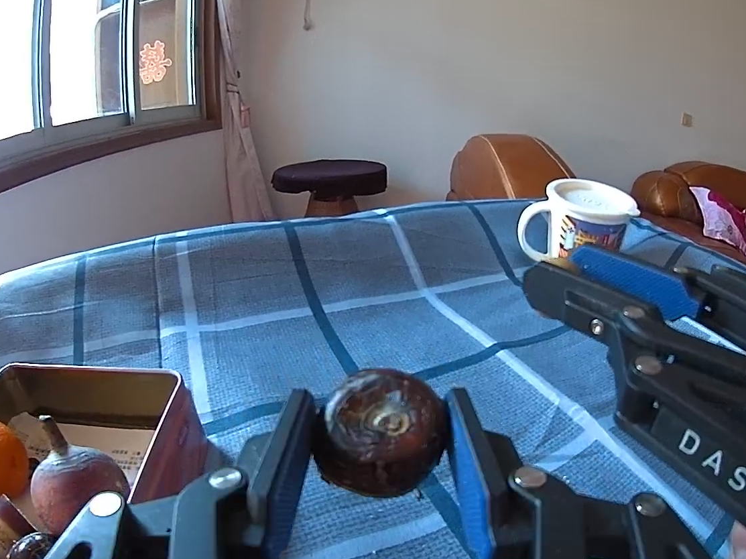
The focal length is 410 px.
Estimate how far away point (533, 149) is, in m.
1.339
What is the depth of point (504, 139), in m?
1.390
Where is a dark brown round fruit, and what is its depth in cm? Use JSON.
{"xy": [383, 429], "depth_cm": 10.4}
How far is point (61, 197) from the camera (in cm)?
102.9
